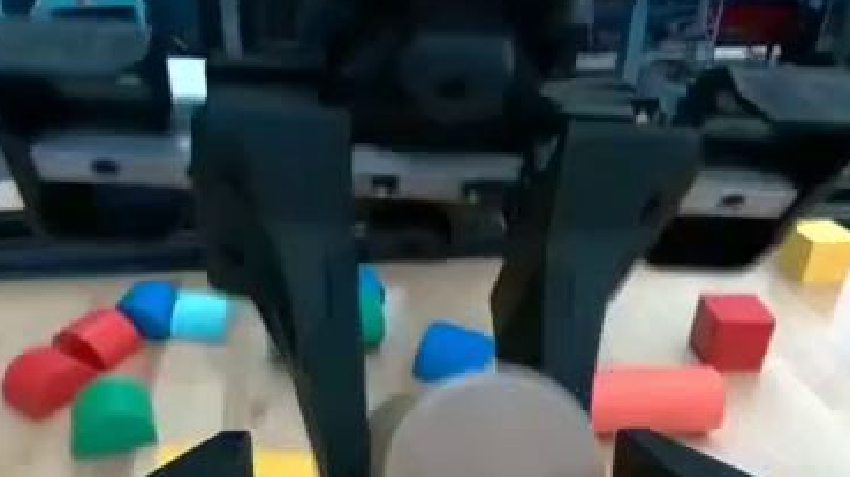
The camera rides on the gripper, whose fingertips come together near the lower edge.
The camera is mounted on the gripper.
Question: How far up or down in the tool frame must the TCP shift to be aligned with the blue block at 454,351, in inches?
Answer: down: 3.4 in

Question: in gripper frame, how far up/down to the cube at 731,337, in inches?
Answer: down: 3.1 in

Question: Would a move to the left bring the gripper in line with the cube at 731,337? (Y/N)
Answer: N

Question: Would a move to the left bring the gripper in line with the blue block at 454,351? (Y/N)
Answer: N

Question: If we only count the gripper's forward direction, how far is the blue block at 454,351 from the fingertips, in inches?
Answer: 9.8 in

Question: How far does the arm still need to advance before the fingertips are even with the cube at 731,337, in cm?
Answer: 25.4 cm

